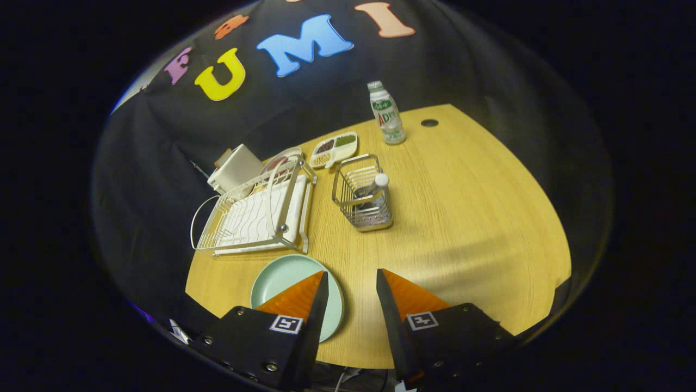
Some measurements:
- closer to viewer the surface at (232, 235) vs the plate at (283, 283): The plate at (283, 283).
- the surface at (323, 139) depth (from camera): 65 cm.
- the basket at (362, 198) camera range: 24 cm.
